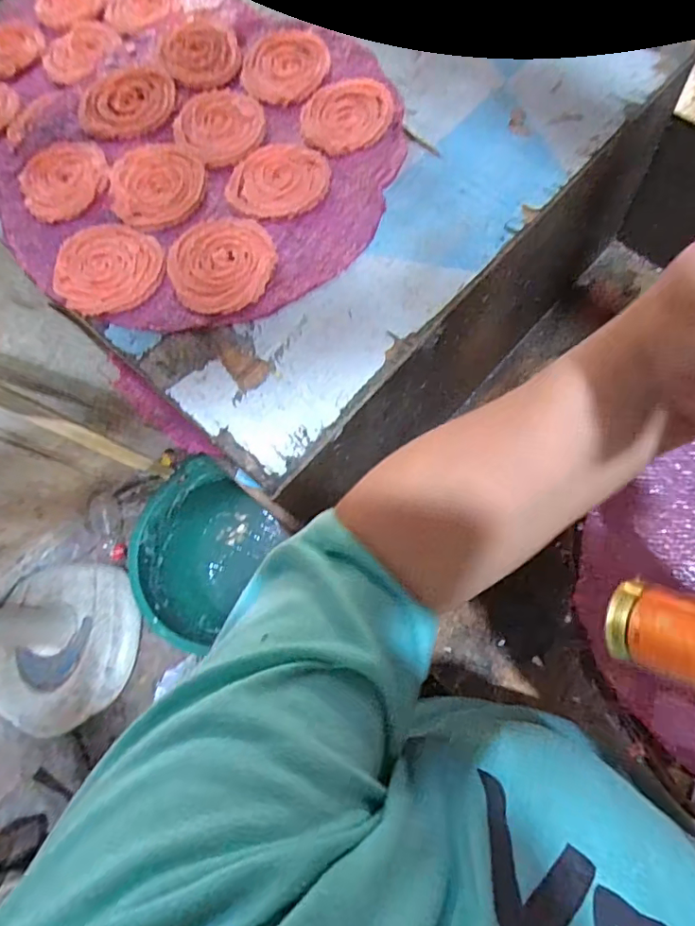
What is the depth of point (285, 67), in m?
0.480
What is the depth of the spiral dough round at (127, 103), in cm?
47.2
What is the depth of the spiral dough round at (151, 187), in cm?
44.2
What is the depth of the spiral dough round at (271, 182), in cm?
43.6
